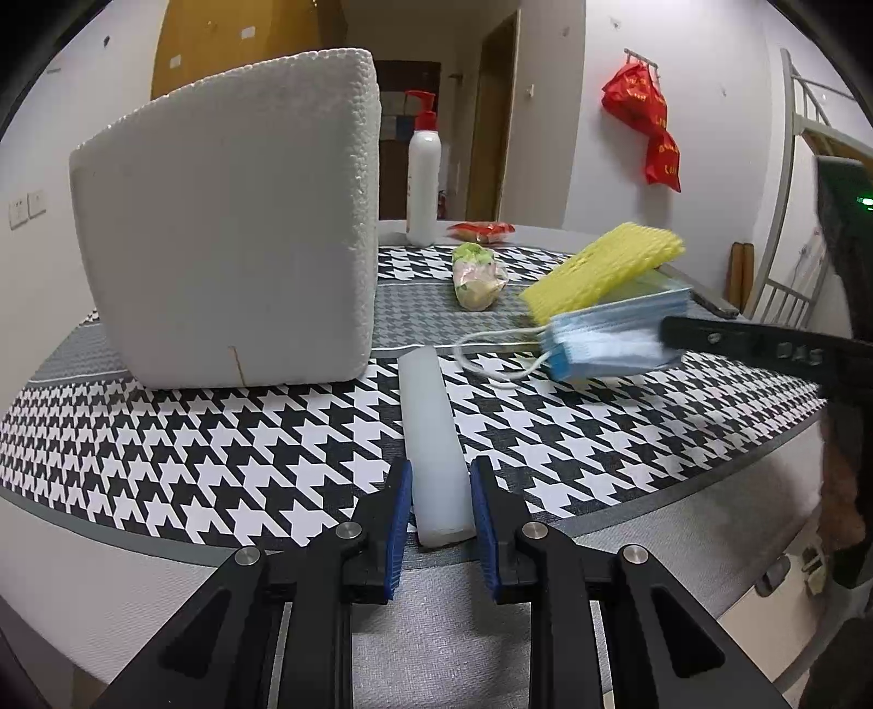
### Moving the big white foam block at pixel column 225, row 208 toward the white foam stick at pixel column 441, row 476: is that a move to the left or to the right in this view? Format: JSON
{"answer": "right"}

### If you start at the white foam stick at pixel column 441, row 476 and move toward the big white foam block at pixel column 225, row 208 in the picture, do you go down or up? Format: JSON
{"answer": "up"}

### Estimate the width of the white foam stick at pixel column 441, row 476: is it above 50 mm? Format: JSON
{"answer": false}

